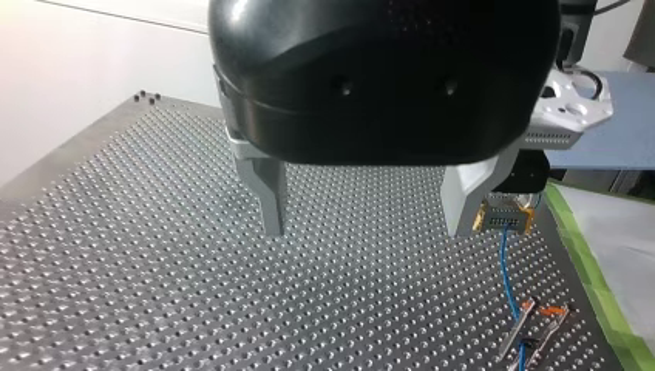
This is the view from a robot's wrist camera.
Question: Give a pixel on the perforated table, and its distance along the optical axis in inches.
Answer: (147,262), 21 in

